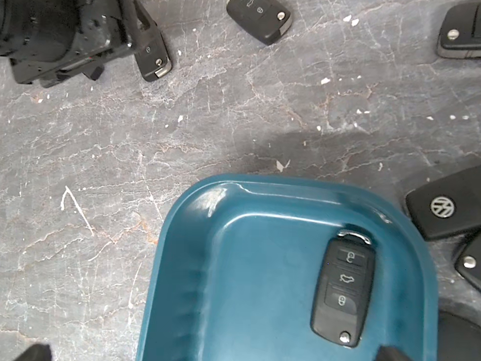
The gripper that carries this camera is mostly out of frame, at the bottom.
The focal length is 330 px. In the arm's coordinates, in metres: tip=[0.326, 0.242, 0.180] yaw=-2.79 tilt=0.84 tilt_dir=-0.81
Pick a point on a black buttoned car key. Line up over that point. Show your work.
Black buttoned car key: pixel (345, 282)
Going straight down, the gripper lands at: (307, 312)
Error right in the image: about 0.026 m
Error up in the image: about 0.019 m
Image right, in the arm's axes = (cos(yaw), sin(yaw)) = (cos(-2.79), sin(-2.79)) = (-0.939, -0.344)
Image up, in the arm's axes = (-sin(yaw), cos(yaw)) = (0.344, -0.939)
Move = error right * image right + error up * image up = 0.026 * (-0.939, -0.344) + 0.019 * (0.344, -0.939) = (-0.018, -0.027) m
Target = tip + move = (0.326, 0.242) + (-0.018, -0.027) = (0.308, 0.215) m
Distance to move = sqrt((-0.018)^2 + (-0.027)^2) = 0.032 m
Lined up to begin with (within 0.02 m)? 0.032 >= 0.02, so no
